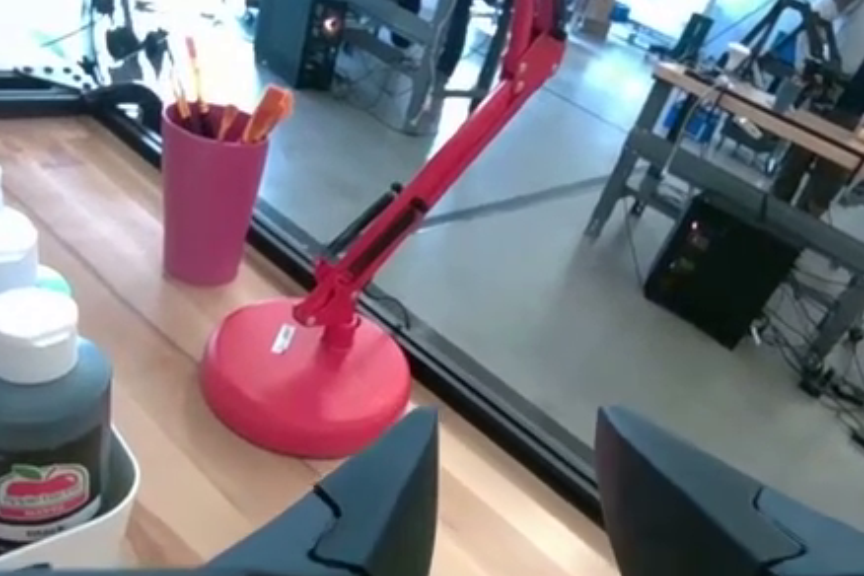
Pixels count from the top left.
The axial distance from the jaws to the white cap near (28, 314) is 104 millimetres.
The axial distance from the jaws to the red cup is 379 millimetres.
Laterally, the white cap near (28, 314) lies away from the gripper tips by 158 millimetres left.
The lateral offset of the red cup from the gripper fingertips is 199 millimetres left.
